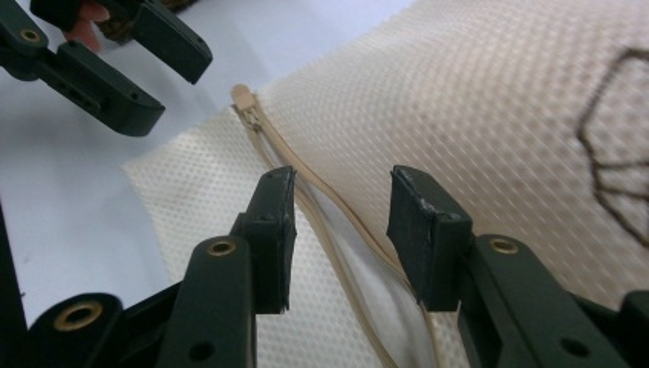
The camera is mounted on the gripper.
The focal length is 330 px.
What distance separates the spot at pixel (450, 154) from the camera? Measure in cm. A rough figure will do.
It's about 12 cm away.
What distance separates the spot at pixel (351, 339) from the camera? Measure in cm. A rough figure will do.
It's about 14 cm away.
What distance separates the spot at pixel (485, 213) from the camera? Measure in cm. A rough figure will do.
It's about 10 cm away.
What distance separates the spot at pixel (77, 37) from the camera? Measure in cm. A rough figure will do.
It's about 18 cm away.
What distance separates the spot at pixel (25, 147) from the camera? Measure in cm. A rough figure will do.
It's about 23 cm away.
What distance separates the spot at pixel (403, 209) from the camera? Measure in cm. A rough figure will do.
It's about 9 cm away.
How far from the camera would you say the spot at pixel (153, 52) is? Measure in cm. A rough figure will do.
18 cm, roughly.
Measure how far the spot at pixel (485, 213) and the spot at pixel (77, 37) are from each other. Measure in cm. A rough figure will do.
Just about 22 cm.
